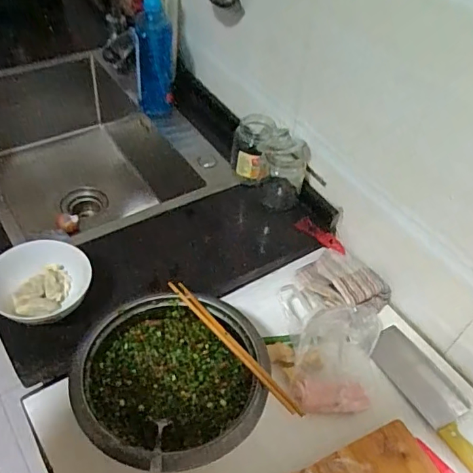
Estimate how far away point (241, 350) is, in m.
0.652
